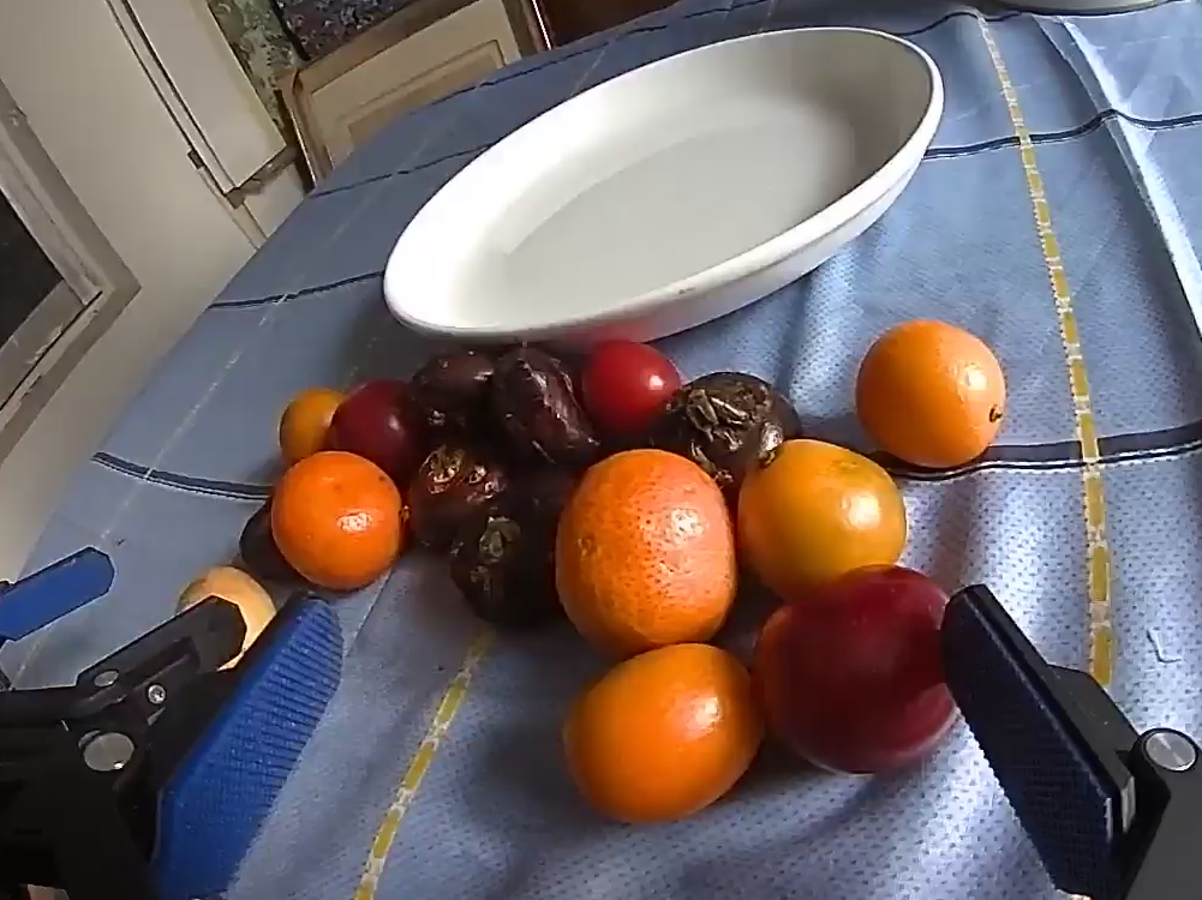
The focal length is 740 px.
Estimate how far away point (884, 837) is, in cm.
11.5
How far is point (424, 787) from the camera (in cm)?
16.3
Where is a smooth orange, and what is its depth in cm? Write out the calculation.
Pixel: (820, 514)
Edges: (739, 538), (894, 484)
Size in pixels = √((894 - 739)² + (538 - 484)²) = 164 px
Real size ≈ 3.5 cm
Depth = focal length · real size / size in pixels = 740 · 3.5 / 164 = 15.8 cm
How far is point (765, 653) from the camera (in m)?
0.13
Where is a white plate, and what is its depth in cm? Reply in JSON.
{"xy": [694, 184], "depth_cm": 33.2}
